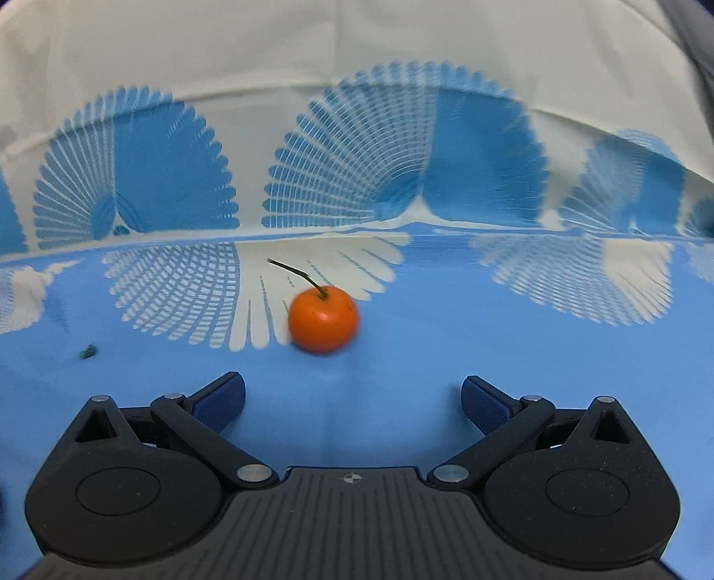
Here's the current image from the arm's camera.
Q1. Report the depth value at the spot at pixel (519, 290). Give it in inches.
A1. 8.5 inches.

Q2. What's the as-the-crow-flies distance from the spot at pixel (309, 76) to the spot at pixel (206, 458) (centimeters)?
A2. 27.7 centimeters.

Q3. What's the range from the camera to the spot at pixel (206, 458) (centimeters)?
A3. 6.0 centimeters.

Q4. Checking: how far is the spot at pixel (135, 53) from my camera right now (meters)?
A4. 0.197 meters.

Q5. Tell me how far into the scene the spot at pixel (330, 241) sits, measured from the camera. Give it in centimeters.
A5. 23.1 centimeters.

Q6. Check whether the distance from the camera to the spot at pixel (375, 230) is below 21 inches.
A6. Yes.

